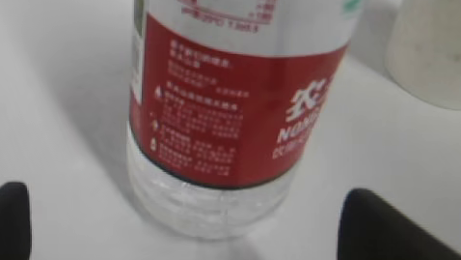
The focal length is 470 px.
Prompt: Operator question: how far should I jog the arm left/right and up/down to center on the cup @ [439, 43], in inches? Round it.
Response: Right: 4 inches; up: 1 inch

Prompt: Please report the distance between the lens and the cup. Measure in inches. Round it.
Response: Approximately 8 inches

